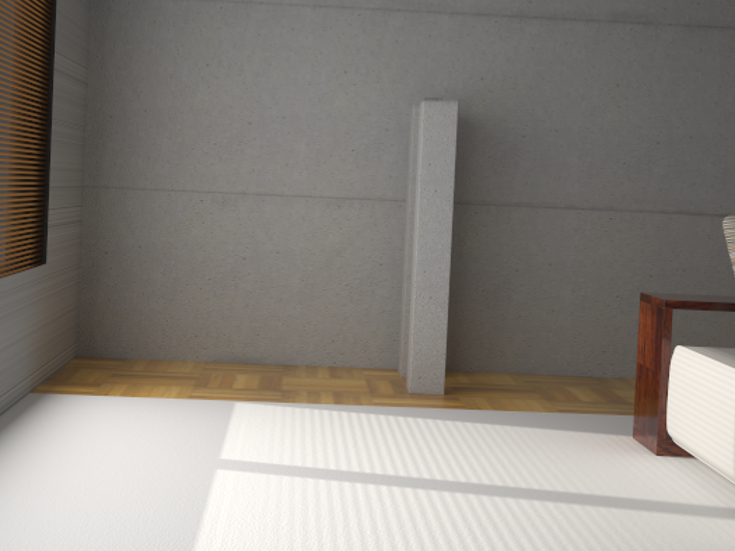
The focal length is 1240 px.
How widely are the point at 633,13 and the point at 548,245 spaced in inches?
63.0

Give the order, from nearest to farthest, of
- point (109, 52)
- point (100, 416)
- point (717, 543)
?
point (717, 543)
point (100, 416)
point (109, 52)

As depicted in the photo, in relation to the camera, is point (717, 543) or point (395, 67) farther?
point (395, 67)

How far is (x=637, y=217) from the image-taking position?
806 centimetres

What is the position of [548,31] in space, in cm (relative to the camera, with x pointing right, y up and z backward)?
(116, 158, -793)

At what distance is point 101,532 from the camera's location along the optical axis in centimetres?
408

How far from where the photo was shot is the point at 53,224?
695 cm

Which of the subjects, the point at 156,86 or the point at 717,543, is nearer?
the point at 717,543

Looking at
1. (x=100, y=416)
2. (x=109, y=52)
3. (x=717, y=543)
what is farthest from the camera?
(x=109, y=52)

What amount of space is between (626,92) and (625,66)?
17 cm

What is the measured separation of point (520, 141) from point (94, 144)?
8.94 feet

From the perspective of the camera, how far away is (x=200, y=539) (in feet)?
13.3

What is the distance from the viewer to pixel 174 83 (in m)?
7.83

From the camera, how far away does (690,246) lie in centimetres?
809

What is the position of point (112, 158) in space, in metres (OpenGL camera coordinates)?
(-1.62, 0.75, -7.84)

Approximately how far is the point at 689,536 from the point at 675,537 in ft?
0.20

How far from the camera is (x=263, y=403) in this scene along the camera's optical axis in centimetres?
657

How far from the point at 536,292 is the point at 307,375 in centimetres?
162

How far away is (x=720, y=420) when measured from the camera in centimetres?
496

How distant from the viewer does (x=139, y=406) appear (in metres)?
6.32

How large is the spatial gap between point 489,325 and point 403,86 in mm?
1644

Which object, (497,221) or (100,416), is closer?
(100,416)

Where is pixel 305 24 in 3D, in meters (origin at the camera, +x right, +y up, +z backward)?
(-0.39, 1.61, -7.84)
